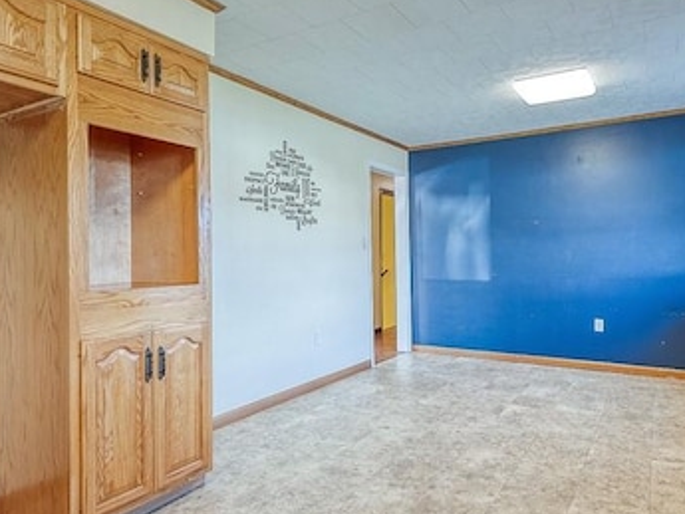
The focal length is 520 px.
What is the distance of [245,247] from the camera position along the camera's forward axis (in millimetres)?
3835

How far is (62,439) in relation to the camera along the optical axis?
208 cm

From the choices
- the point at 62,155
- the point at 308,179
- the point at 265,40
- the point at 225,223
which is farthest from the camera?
the point at 308,179

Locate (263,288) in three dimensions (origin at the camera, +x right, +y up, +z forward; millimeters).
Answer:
(-600, -239, 3998)

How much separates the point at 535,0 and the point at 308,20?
3.84ft

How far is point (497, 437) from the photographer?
324 centimetres

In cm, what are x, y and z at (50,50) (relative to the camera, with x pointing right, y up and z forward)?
(-111, 79, 201)

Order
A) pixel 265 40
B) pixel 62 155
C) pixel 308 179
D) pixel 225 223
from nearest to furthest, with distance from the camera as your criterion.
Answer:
pixel 62 155
pixel 265 40
pixel 225 223
pixel 308 179

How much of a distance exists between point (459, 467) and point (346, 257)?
2553 millimetres

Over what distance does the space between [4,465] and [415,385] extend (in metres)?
3.08

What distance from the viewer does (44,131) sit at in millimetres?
2131

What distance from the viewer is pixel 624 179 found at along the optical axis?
4.85 meters

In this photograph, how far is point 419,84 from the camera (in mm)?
3822

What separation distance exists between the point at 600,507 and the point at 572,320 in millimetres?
3032

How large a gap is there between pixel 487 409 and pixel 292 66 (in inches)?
110

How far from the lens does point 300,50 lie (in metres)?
3.21

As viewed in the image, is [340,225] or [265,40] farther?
[340,225]

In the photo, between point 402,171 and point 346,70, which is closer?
point 346,70

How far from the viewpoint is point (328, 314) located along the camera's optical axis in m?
4.76

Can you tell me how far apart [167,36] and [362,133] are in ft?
9.92

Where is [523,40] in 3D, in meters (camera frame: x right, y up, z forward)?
(1.08, 1.29, 3.04)

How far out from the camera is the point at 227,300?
3.67 m
